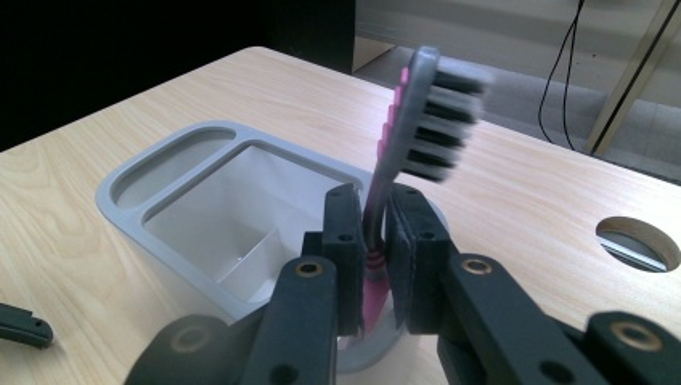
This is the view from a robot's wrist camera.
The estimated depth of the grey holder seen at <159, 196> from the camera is 15.1 centimetres.
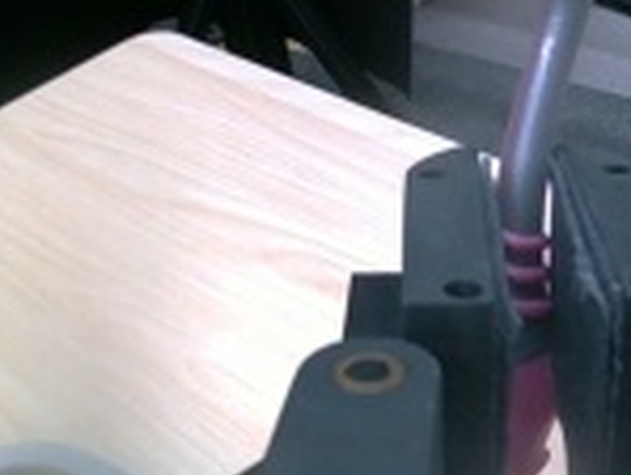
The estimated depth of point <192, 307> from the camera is 41.0 centimetres.
